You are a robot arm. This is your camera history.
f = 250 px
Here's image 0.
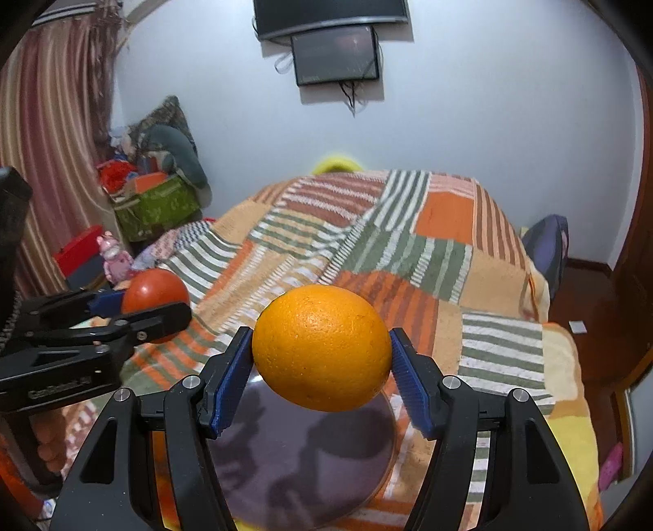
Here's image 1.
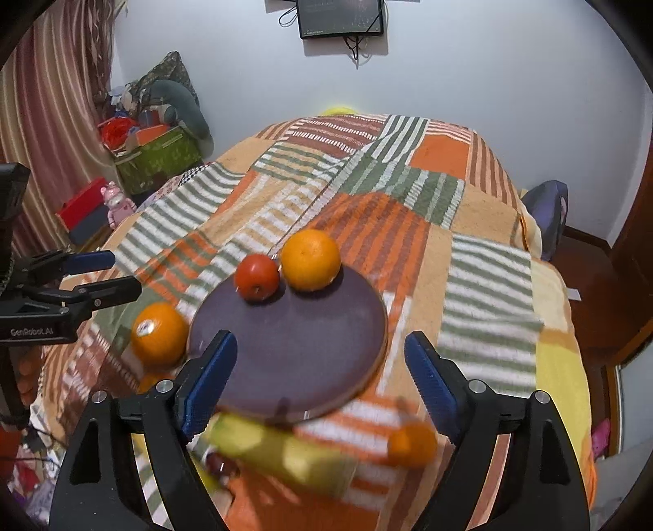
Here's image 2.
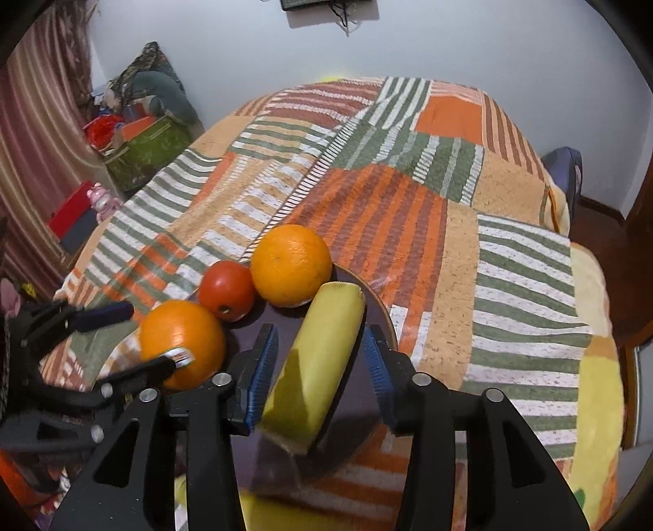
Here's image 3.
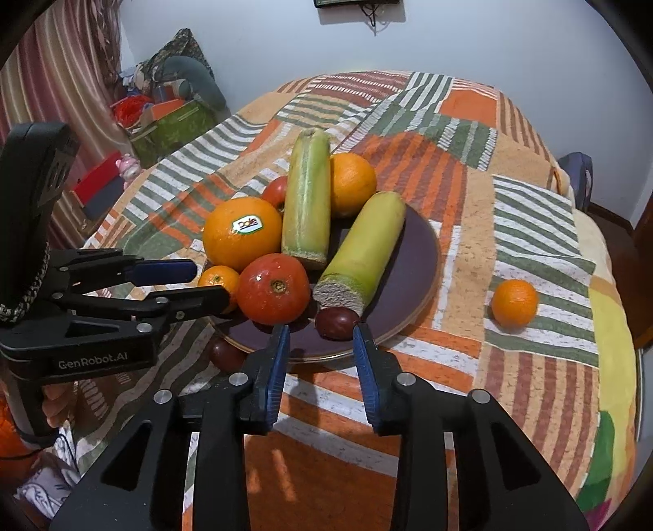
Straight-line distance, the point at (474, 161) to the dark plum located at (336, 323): 33 cm.
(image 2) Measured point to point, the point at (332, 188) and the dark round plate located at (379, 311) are 16 cm apart.
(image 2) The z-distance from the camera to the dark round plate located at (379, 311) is 17 cm.
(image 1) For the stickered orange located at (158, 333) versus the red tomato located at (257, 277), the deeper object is the red tomato.
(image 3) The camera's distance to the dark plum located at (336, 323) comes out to 14 cm.
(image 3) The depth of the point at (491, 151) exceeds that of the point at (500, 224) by 10 cm.
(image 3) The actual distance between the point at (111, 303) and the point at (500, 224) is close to 30 cm.
